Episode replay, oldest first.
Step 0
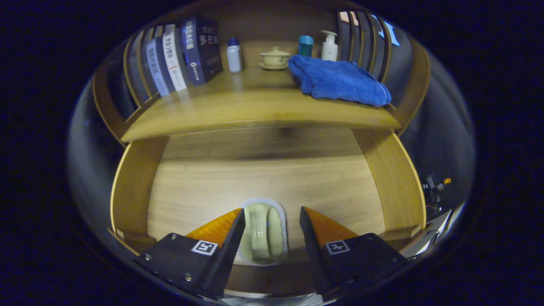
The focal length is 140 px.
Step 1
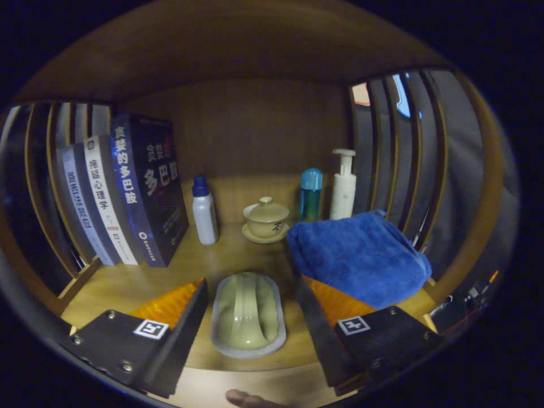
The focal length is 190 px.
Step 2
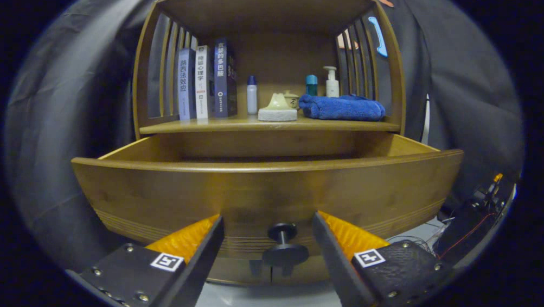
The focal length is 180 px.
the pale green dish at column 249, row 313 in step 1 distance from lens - 13 cm
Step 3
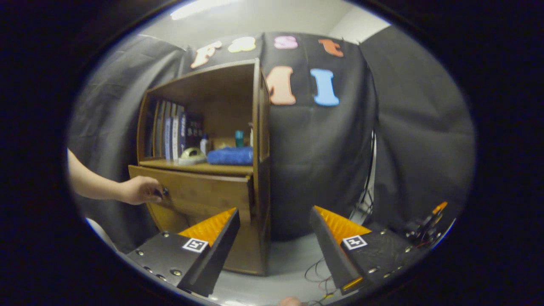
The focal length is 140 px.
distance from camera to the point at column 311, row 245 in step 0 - 8 cm
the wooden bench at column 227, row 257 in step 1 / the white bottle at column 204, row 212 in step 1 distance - 9 cm
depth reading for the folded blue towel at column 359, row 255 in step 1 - 20 cm
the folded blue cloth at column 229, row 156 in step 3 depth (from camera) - 47 cm
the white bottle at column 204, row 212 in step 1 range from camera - 29 cm
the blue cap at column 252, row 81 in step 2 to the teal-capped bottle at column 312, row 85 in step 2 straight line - 19 cm
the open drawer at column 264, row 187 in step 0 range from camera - 24 cm
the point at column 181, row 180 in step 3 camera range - 36 cm
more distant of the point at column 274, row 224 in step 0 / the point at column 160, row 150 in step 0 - the point at column 160, row 150 in step 0
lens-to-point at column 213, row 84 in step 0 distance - 25 cm
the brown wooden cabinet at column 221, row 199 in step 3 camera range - 36 cm
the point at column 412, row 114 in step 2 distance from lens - 72 cm
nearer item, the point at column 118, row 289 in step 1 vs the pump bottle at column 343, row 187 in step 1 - the point at column 118, row 289 in step 1
